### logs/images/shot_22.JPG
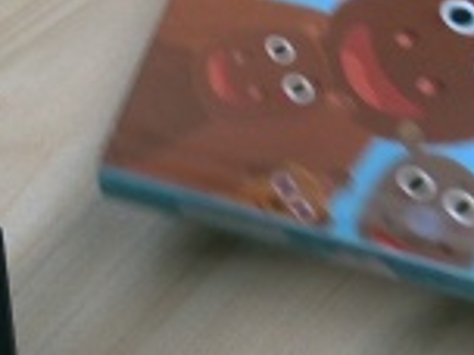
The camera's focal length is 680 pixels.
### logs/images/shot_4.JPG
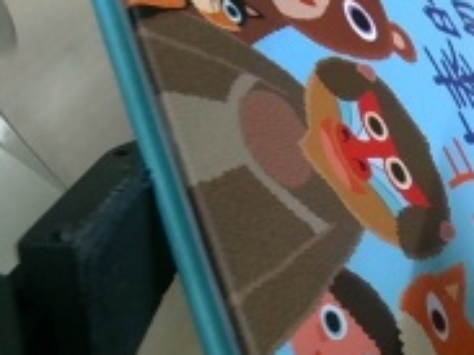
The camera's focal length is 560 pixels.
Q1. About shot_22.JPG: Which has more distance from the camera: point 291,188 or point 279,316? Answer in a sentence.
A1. My answer is point 279,316.

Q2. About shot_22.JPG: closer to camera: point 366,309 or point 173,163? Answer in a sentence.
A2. Point 173,163 is closer to the camera.

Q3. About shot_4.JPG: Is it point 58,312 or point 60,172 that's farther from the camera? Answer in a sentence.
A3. Point 60,172 is the more distant one.

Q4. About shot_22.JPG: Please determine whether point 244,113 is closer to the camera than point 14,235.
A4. yes

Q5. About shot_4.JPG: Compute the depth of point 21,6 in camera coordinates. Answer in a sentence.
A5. I'd estimate 262 millimeters.

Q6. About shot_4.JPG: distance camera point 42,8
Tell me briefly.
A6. Approximately 263 millimeters.

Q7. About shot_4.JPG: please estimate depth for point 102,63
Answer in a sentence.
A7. That's 258 millimeters.

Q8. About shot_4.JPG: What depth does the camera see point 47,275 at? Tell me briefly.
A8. About 68 millimeters from the camera.

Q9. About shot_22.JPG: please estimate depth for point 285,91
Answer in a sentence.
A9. I'd estimate 133 millimeters.

